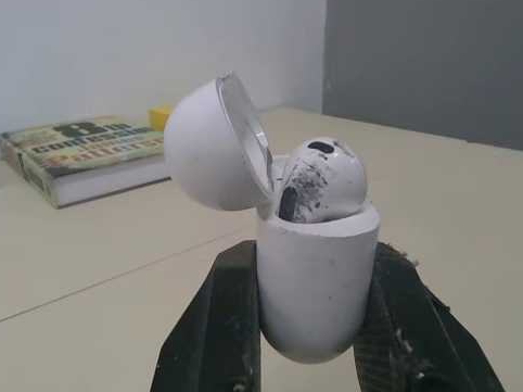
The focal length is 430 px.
If this photo were flipped left-to-right, would the seated earbud at column 324, row 175 appear to the left or right of the lid at column 218, row 157?
left
Measuring horizontal pixel position from the image's left edge, is the seated earbud at column 324, row 175 farther from that edge than the lid at column 218, row 157?
yes
